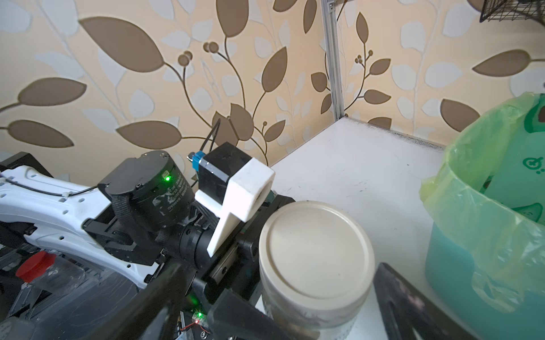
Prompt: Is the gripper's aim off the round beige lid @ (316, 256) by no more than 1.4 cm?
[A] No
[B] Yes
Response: A

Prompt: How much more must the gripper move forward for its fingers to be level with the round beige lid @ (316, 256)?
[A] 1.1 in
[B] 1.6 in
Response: A

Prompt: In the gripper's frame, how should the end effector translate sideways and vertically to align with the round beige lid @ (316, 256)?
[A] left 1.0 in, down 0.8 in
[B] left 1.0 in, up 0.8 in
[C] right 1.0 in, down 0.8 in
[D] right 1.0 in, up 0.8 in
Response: C

